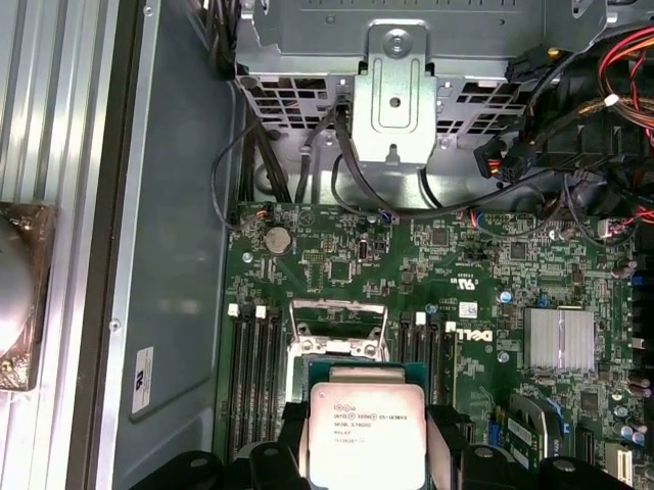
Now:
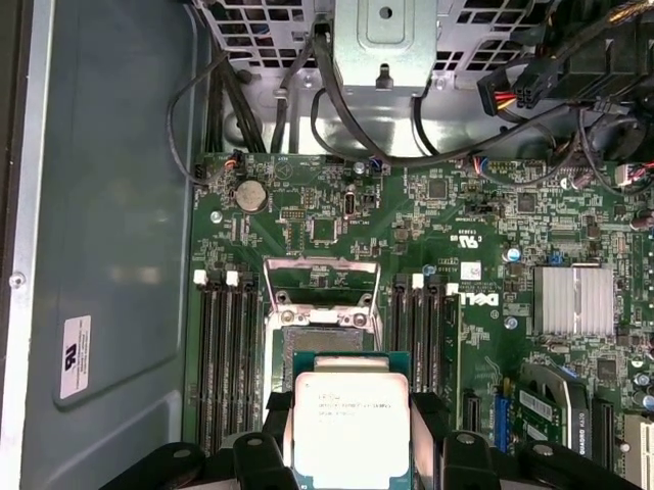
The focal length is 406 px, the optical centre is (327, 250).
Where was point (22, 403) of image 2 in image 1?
[116, 418]
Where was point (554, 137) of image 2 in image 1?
[543, 194]
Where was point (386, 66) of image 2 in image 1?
[395, 146]
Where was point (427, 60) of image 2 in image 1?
[429, 140]
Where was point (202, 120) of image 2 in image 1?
[237, 172]
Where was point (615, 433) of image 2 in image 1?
[596, 459]
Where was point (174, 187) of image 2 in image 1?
[212, 231]
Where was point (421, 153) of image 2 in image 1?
[426, 205]
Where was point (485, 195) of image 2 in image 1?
[482, 243]
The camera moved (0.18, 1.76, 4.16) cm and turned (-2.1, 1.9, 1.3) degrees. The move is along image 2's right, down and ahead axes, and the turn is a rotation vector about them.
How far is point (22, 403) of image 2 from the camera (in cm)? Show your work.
In image 1: (116, 418)
Lens distortion: small
Without the rotation = (116, 418) rotated by (2.1, -1.9, -1.3) degrees = (106, 408)
Shift in x = 106 - 22 = 84 px
Pixels from centre = 106 - 327 = -221 px
Depth = (focal length · move right - pixels from centre · move ahead) / shift = (406 · 0.18 - (-221) · 4.16) / 84 = (73.08 - (-919.36)) / 84 = 992.44 / 84 = 11.8 cm
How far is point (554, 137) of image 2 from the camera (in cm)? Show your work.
In image 1: (543, 194)
Lens distortion: small
Without the rotation = (543, 194) rotated by (2.1, -1.9, -1.3) degrees = (526, 175)
Shift in y = 175 - 137 = 38 px
Pixels from centre = 175 - 250 = -75 px
Depth = (focal length · move down - pixels from centre · move ahead) / shift = (406 · 1.76 - (-75) · 4.16) / 38 = (714.56 - (-312)) / 38 = 1026.56 / 38 = 27.0 cm
